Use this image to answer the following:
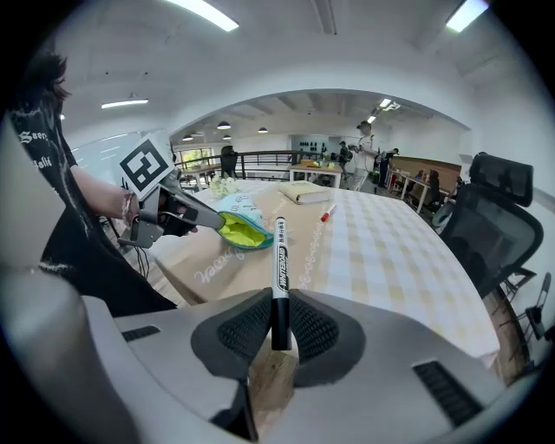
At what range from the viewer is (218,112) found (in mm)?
2691

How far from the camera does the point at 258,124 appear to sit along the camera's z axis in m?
4.19

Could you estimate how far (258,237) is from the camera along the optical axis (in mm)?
270

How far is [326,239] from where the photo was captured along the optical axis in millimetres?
309

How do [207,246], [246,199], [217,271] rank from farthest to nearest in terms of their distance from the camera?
[246,199] → [207,246] → [217,271]

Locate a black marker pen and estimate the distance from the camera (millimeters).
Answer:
(281,261), 124 millimeters

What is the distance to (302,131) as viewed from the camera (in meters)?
4.24

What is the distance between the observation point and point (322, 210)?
46.4 centimetres

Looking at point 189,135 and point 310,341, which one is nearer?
point 310,341

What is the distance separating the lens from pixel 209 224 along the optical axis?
8.14 inches

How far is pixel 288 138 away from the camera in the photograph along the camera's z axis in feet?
14.37

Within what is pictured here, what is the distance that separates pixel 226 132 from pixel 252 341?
6.05m

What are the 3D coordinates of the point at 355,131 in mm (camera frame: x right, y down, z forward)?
(2826, -3584, 3955)

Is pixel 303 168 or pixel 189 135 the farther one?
pixel 189 135

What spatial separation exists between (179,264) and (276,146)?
5330 mm

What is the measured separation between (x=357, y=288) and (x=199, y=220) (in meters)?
0.28

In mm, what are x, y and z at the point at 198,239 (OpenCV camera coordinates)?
(-217, 38, 309)

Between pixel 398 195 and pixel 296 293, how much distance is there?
16.549 feet
